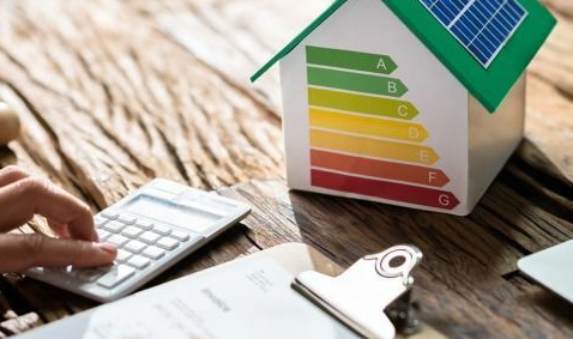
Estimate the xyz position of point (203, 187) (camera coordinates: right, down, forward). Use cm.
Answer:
(-8, 2, 100)

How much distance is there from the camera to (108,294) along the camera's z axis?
0.78 metres

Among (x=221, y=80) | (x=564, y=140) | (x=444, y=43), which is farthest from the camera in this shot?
(x=221, y=80)

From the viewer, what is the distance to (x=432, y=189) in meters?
0.90

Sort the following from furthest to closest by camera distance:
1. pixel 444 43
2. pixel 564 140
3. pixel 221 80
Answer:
pixel 221 80 → pixel 564 140 → pixel 444 43

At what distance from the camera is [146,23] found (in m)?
1.43

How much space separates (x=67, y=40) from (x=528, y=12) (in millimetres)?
668

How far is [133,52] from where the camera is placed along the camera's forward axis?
52.7 inches

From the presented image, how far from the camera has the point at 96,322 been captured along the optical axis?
75 cm

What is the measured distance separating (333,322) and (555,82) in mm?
607

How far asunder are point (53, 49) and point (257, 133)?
390 mm

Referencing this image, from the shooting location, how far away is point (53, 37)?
4.58ft

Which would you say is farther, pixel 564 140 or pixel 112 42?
pixel 112 42

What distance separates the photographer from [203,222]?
0.88 metres

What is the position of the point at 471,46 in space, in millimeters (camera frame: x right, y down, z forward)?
(159, -106, 864)

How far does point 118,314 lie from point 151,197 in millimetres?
188

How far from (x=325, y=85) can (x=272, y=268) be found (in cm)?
19

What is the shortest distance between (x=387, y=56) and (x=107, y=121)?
0.41 metres

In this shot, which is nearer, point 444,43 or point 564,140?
point 444,43

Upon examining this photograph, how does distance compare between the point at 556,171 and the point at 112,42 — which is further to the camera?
the point at 112,42

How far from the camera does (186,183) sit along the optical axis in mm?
1009

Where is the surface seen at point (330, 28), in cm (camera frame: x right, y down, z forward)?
(4, -12, 88)

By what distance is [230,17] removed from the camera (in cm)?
145
